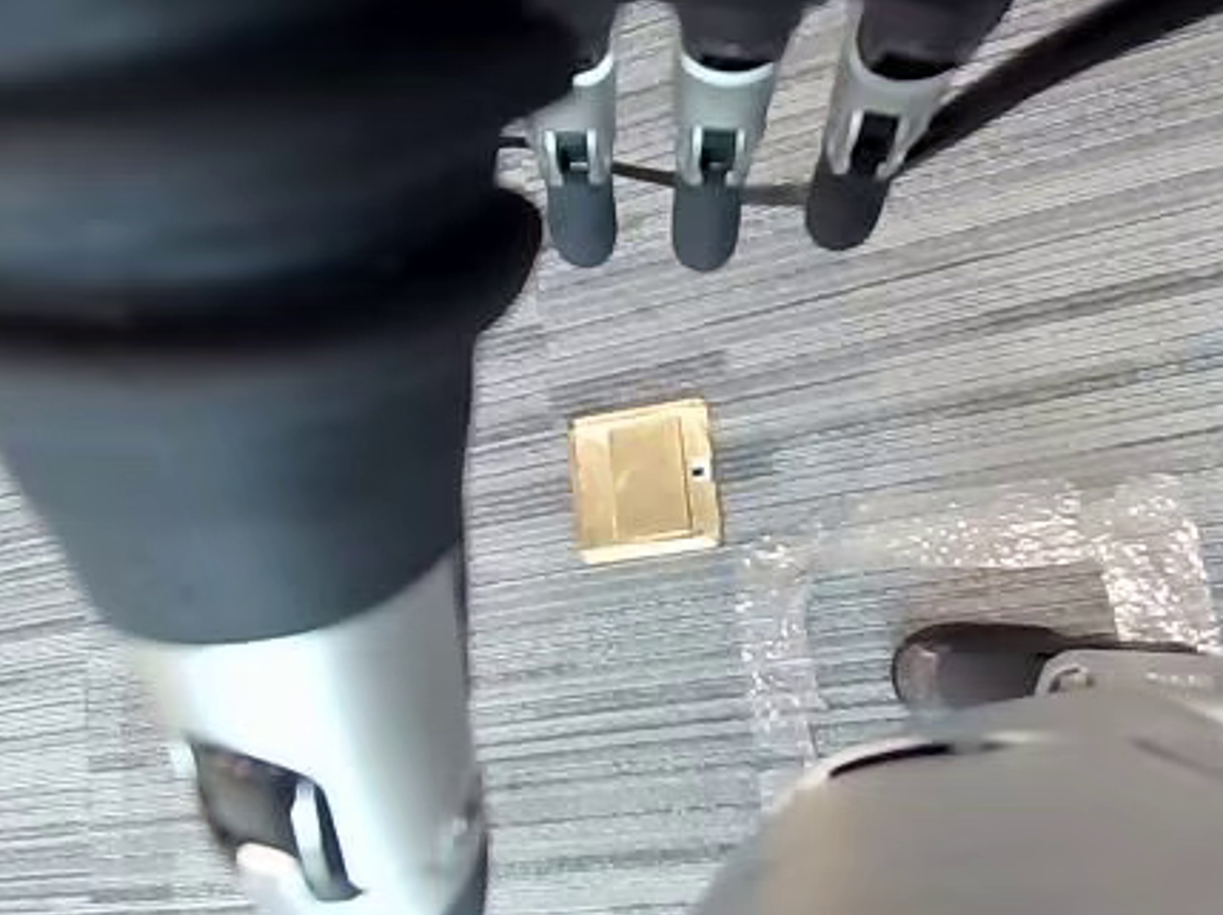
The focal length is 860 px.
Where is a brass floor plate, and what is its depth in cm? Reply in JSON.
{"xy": [640, 483], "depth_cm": 67.6}
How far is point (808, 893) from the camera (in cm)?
13.4
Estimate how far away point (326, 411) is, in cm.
5.5
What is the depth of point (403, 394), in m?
0.059
